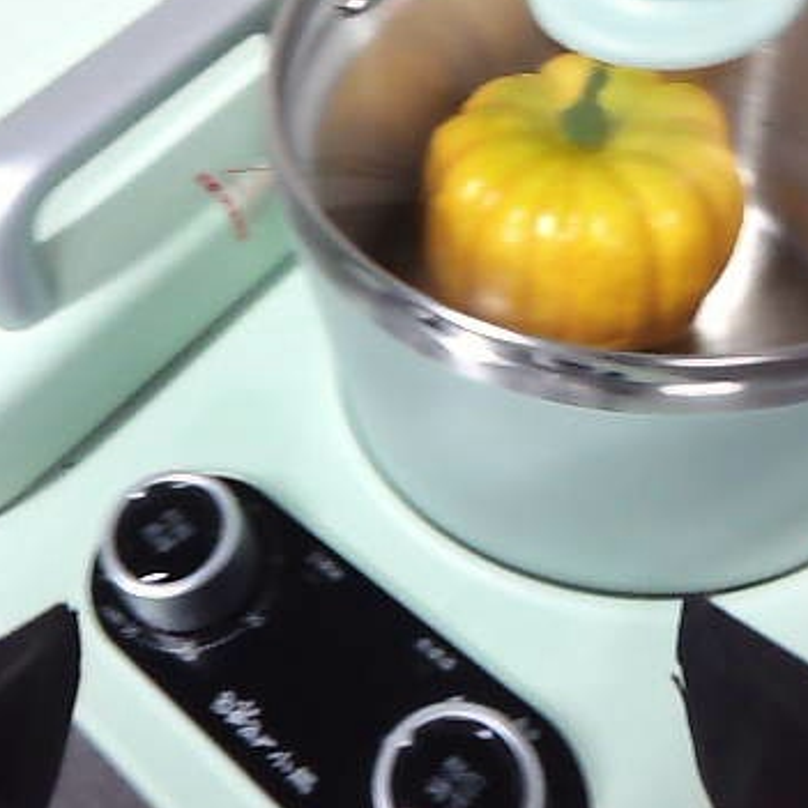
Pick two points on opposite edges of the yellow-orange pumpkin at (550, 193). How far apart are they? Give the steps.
Real span ≈ 7.9 cm
Edge pixels: (423, 164), (737, 238)
Apparent span = √((737 − 423)² + (238 − 164)²) = 323 px
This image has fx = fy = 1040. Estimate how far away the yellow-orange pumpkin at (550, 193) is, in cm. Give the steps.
Depth = focal length × real span / apparent span = 1040 × 7.9 / 323 = 25.4 cm
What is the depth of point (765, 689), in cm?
9.7
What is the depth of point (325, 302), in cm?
21.7
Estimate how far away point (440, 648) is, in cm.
23.6
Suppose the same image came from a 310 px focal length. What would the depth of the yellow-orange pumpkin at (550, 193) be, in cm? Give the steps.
Depth = focal length × real span / apparent span = 310 × 7.9 / 323 = 7.6 cm
